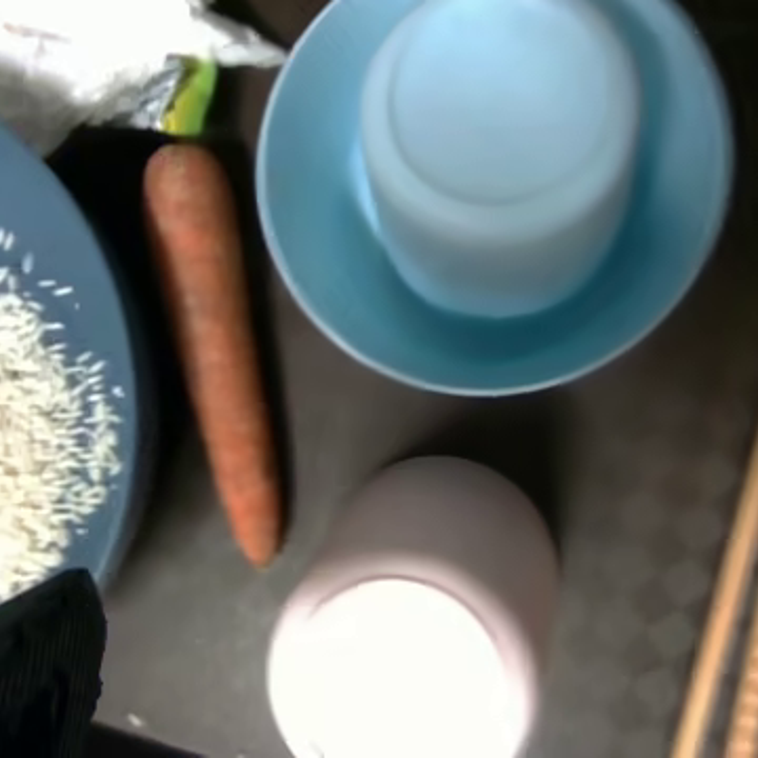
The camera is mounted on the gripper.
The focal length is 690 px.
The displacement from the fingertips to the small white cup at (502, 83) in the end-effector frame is 1 inch right, 3 inches up and 3 inches forward.
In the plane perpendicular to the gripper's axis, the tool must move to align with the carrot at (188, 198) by 3 inches left and 1 inch up.
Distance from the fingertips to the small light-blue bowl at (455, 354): 4 inches.
